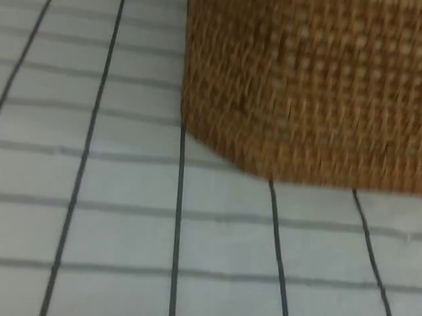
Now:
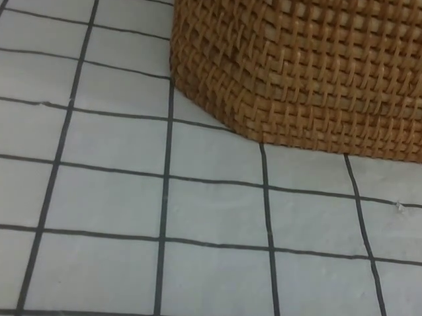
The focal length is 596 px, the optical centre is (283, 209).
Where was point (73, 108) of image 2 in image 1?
[88, 153]
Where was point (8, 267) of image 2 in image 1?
[25, 301]
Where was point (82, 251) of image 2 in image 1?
[97, 285]
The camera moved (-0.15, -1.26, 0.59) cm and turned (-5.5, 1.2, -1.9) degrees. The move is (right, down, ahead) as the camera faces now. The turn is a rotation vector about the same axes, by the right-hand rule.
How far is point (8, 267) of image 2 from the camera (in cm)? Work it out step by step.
In image 1: (25, 301)
Lens distortion: small
Corrected for the turn = (25, 301) rotated by (5.5, -1.2, 1.9) degrees = (11, 235)
Parallax in y = 235 - 267 = -32 px
Pixels from centre = 235 - 209 = 26 px
Depth = (focal length * move down - pixels from centre * move ahead) / parallax = (596 * (-1.26) - 26 * 0.59) / (-32) = (-750.96 - 15.34) / (-32) = -766.3 / (-32) = 23.9 cm
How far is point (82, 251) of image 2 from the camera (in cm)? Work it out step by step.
In image 1: (97, 285)
Lens distortion: small
Corrected for the turn = (97, 285) rotated by (5.5, -1.2, 1.9) degrees = (83, 221)
Parallax in y = 221 - 251 = -30 px
Pixels from centre = 221 - 209 = 12 px
Depth = (focal length * move down - pixels from centre * move ahead) / parallax = (596 * (-1.26) - 12 * 0.59) / (-30) = (-750.96 - 7.08) / (-30) = -758.04 / (-30) = 25.3 cm
